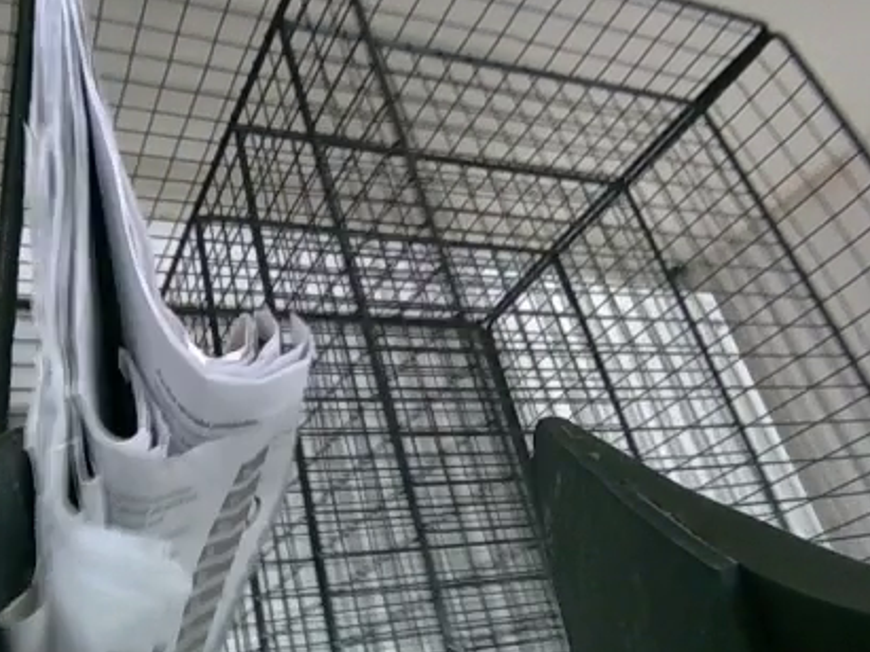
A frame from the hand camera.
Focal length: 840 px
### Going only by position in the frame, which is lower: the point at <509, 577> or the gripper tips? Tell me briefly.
The point at <509, 577> is lower in the frame.

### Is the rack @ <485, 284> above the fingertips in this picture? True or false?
True.

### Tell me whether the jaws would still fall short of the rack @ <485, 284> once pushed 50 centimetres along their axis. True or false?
false

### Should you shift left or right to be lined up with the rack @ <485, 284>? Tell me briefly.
Easy: right.

